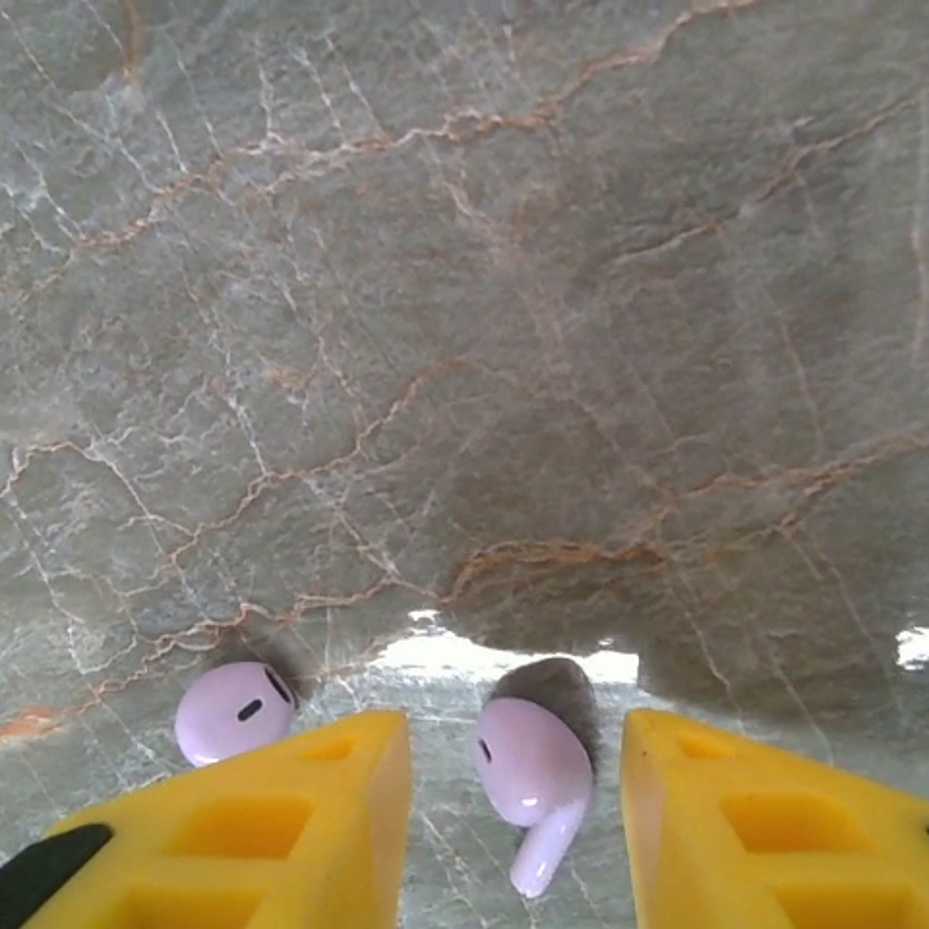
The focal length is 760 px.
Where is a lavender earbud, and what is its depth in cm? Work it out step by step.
Pixel: (237, 707)
Opposite edges: (175, 728), (288, 690)
Apparent span = √((288 − 175)² + (728 − 690)²) = 119 px
Actual span ≈ 1.7 cm
Depth = focal length × actual span / apparent span = 760 × 1.7 / 119 = 10.9 cm
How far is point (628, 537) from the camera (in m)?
0.097
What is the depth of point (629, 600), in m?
0.100
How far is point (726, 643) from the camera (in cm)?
9.8
